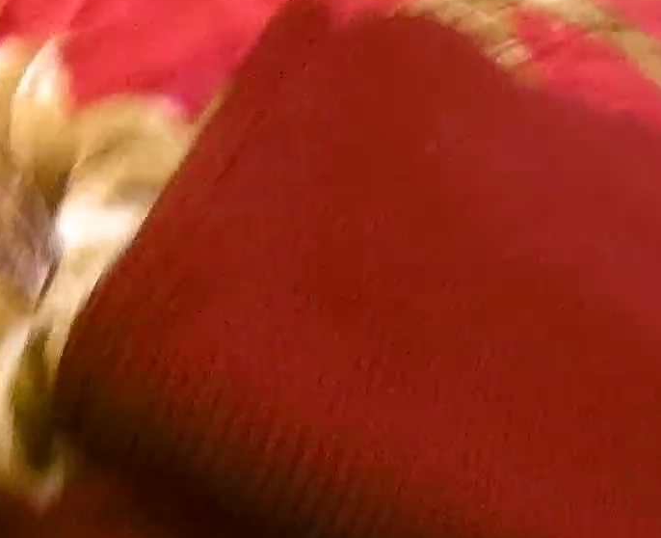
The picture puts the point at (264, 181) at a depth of 9.5 inches.
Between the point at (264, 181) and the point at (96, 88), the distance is 4.8 inches.
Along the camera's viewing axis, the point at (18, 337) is 8.7 inches out.
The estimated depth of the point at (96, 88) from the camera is 12.2 inches.
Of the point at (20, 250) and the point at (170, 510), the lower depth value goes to the point at (170, 510).
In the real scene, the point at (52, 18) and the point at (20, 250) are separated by 5.9 inches, point to point.
